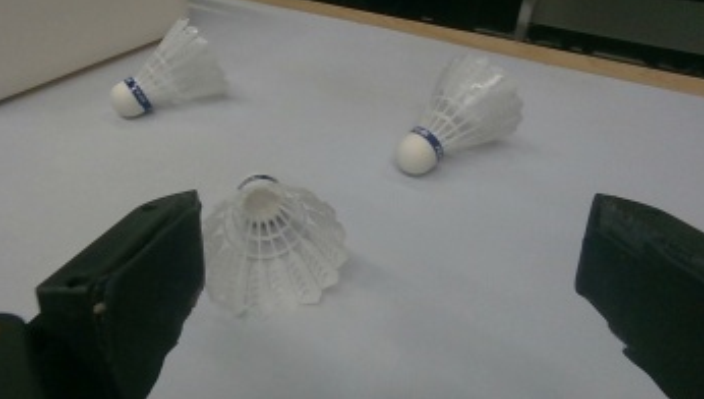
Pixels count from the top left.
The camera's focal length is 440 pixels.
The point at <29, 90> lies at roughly 35.4 centimeters from the camera.
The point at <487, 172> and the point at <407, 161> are 5.6 centimeters apart.
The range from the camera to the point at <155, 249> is 7.4 centimeters.
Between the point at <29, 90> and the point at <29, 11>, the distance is 6.6 centimeters.
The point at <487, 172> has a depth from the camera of 28.5 centimeters.
